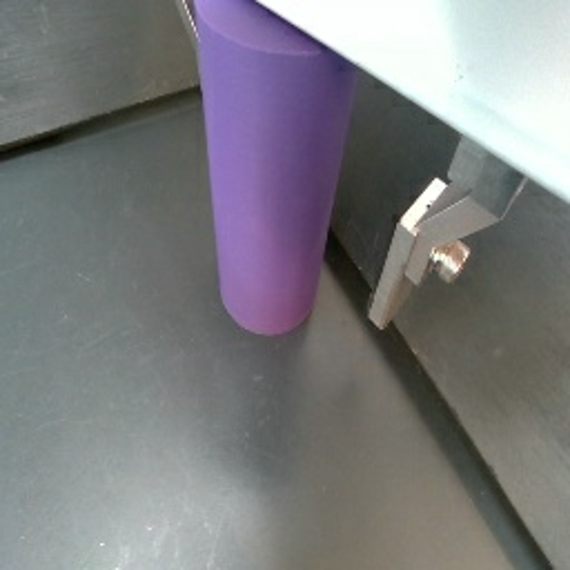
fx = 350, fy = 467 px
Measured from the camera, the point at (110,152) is 22 centimetres away.
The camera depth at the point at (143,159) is 21 centimetres.
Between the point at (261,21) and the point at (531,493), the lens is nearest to the point at (261,21).
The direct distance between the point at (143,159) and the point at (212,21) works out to 14 centimetres.
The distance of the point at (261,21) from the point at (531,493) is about 15 centimetres.
